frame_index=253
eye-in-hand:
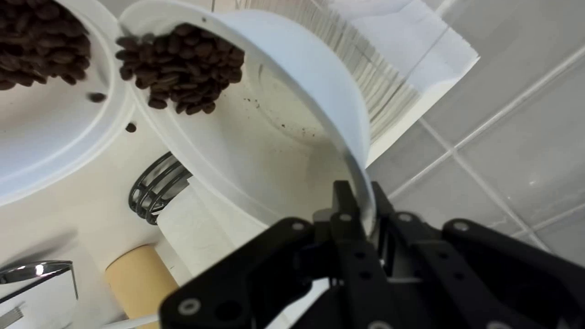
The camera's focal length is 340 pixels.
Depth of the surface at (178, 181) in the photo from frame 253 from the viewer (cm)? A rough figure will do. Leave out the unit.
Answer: 42
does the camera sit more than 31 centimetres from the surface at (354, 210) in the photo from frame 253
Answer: no
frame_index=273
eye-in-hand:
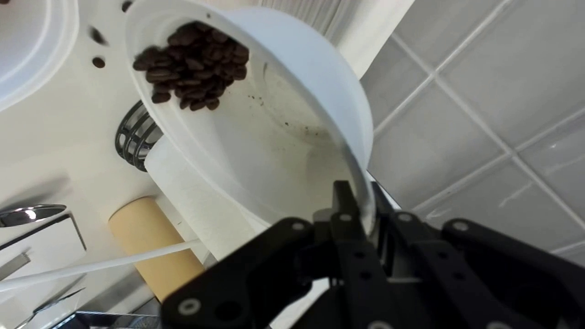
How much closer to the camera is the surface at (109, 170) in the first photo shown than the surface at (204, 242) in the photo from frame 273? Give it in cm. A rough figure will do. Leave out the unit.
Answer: 8
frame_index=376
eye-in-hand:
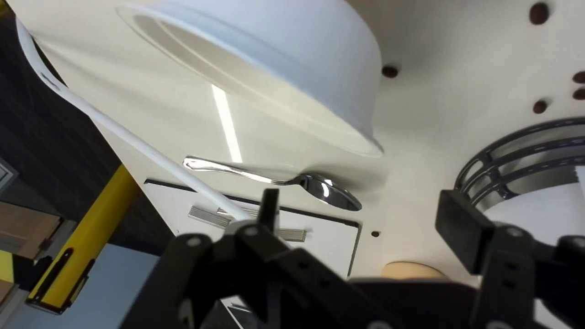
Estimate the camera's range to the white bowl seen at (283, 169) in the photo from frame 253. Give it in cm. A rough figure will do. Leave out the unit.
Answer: 24
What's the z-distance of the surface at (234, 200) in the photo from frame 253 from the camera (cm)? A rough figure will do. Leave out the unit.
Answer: 24
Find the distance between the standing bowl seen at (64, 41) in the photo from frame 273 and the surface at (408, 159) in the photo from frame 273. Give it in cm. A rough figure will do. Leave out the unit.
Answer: 36
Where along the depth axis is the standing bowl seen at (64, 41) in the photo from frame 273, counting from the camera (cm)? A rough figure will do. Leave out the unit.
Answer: 23
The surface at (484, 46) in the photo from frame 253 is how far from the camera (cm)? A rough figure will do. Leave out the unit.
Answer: 31
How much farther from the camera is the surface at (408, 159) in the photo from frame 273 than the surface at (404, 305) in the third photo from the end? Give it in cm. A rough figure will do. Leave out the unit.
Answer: 34
